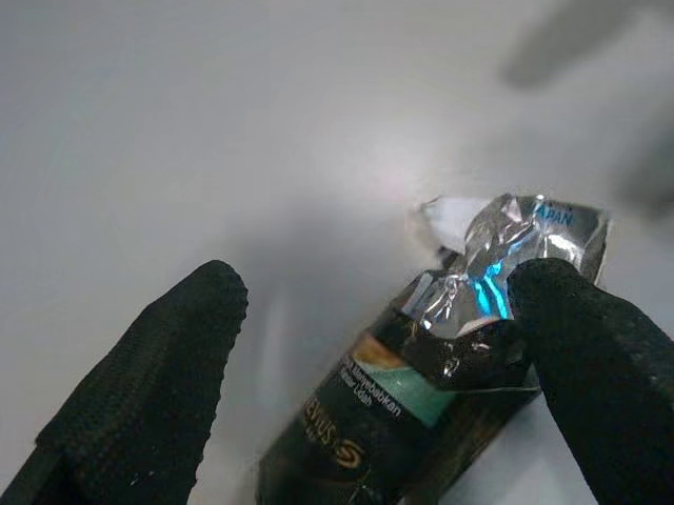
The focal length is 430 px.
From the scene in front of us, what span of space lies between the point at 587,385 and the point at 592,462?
0.042ft

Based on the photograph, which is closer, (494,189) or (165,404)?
(165,404)

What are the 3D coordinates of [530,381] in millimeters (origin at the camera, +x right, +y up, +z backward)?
(48, -33, -108)

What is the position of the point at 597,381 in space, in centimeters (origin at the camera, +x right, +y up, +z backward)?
(4.1, -2.0, -6.8)

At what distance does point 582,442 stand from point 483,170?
98 mm

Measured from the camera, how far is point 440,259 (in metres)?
0.146

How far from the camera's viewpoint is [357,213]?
0.520 feet

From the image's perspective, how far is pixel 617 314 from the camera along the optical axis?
7.0 cm

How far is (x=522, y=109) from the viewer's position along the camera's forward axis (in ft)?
0.494

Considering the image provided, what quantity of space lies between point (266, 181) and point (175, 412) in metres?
0.120

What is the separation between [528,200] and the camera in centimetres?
12.3

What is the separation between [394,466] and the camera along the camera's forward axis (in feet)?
0.351

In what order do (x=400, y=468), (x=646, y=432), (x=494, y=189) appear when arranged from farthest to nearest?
(x=494, y=189), (x=400, y=468), (x=646, y=432)

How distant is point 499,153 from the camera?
0.149 metres

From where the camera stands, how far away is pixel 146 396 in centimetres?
6.2

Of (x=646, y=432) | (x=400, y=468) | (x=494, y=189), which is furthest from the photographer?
(x=494, y=189)

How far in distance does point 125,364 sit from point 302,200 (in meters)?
0.110

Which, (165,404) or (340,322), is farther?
(340,322)

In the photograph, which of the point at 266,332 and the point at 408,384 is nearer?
the point at 408,384

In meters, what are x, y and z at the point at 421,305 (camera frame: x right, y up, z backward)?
(0.022, -0.015, -0.118)

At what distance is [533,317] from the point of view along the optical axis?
0.089m

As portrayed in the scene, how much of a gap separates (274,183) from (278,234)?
2.3cm

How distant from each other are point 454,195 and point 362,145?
4.2cm
